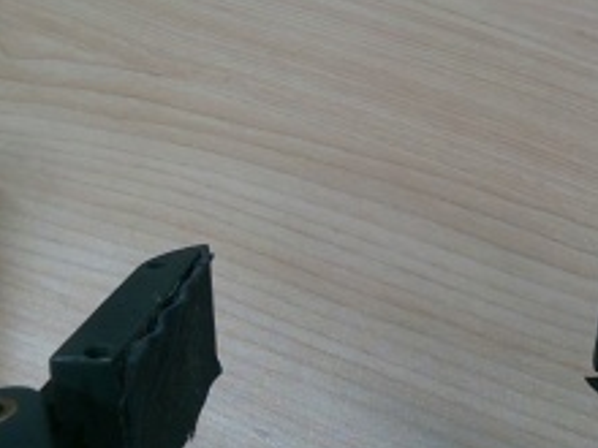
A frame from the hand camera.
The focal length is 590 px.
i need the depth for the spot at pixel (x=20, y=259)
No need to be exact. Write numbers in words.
one hundred sixty-nine millimetres

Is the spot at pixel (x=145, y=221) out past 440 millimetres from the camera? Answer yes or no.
no

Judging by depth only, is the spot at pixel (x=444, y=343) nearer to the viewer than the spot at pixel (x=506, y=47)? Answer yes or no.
yes

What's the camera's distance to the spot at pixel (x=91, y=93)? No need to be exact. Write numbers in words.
two hundred eleven millimetres

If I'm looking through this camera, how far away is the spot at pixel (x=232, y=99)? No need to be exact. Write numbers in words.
two hundred seven millimetres

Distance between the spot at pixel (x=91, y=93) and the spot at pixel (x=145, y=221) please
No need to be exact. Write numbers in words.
sixty-two millimetres

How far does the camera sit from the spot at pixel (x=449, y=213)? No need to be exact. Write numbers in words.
one hundred seventy-three millimetres

